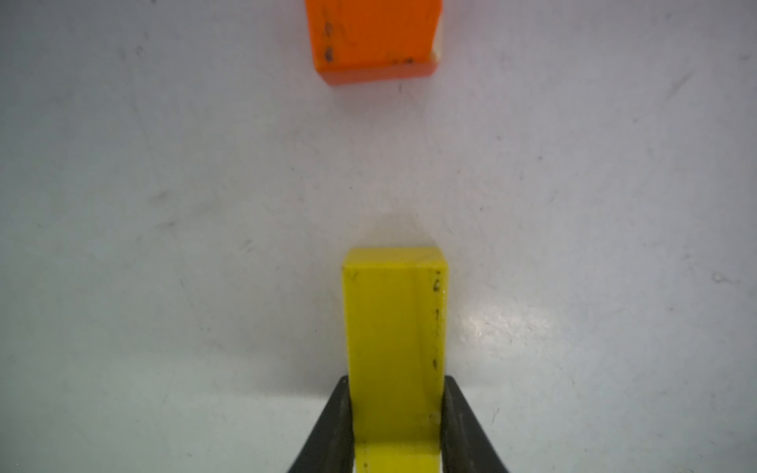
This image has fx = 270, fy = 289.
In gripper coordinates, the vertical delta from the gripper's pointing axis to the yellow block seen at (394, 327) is 34 millimeters up.
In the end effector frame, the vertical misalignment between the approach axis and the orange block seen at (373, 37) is 98 millimeters up.
